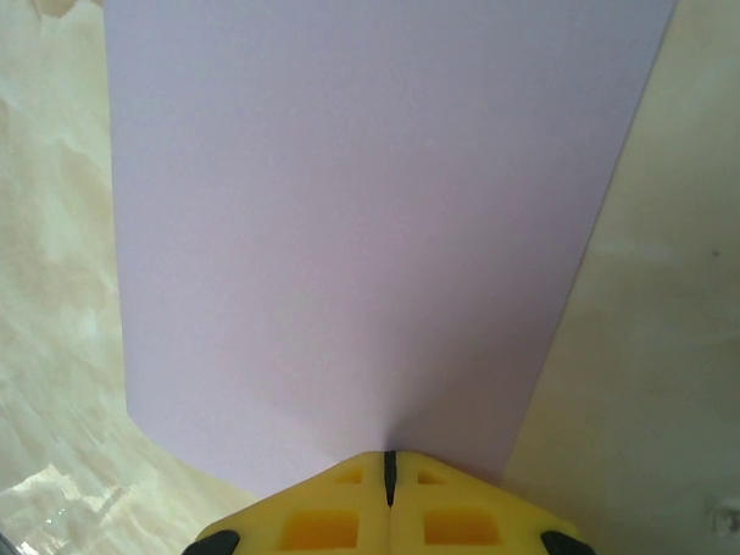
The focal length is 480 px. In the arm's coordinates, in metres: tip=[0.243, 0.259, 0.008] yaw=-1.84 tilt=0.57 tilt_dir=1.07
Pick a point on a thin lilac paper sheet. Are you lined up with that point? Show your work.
Thin lilac paper sheet: at (361, 186)
Spot straight below the gripper: (397, 475)
Error right in the picture: about -0.006 m
Error up in the picture: about 0.056 m
Picture right, in the arm's axes = (cos(yaw), sin(yaw)) = (cos(-1.84), sin(-1.84)) = (-0.266, -0.964)
Picture up, in the arm's axes = (-sin(yaw), cos(yaw)) = (0.964, -0.266)
Move = error right * picture right + error up * picture up = -0.006 * (-0.266, -0.964) + 0.056 * (0.964, -0.266) = (0.056, -0.009) m
Target = tip + move = (0.243, 0.259) + (0.056, -0.009) = (0.299, 0.250) m
Distance to move = sqrt(0.056^2 + (-0.009)^2) = 0.057 m
Lined up (within 0.02 m)? 0.057 >= 0.02, so no
